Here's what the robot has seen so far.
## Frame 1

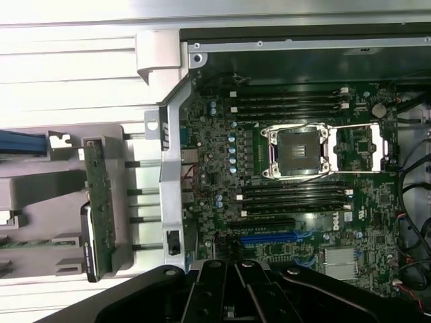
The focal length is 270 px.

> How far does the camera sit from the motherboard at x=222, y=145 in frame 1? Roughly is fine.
0.36 metres
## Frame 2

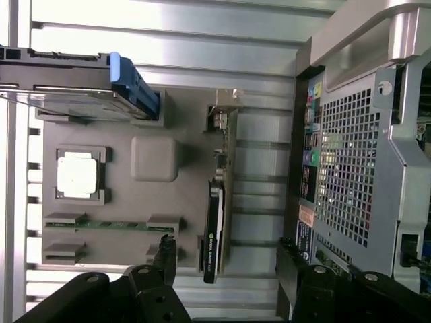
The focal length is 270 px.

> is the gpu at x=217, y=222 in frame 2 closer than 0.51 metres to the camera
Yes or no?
Yes
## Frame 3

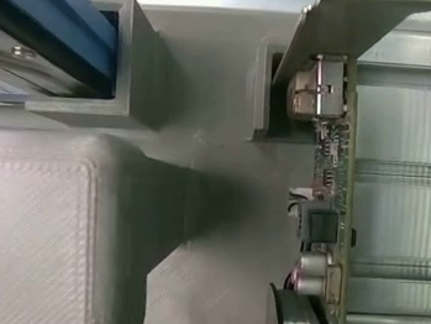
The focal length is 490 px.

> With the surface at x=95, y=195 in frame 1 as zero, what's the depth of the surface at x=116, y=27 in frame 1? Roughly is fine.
0.06 metres
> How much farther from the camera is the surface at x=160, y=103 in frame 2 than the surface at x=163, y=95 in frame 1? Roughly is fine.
0.05 metres
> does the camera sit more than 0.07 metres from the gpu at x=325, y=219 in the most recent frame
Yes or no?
Yes
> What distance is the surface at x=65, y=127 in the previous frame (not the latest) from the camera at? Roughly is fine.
0.30 metres
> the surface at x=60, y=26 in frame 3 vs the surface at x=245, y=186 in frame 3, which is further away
The surface at x=245, y=186 in frame 3
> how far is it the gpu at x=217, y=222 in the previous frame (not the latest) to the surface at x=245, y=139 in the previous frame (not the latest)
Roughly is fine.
0.12 metres
